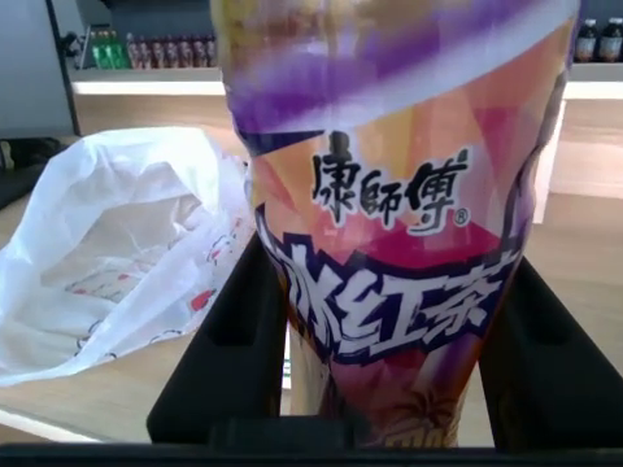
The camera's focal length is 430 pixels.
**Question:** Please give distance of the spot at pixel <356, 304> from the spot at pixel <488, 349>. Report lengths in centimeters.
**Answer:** 3.7 cm

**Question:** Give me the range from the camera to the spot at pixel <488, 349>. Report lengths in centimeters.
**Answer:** 9.0 cm

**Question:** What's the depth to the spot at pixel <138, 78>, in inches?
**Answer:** 26.2 in

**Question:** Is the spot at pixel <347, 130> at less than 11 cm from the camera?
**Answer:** yes

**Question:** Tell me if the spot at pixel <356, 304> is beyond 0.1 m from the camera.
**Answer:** no

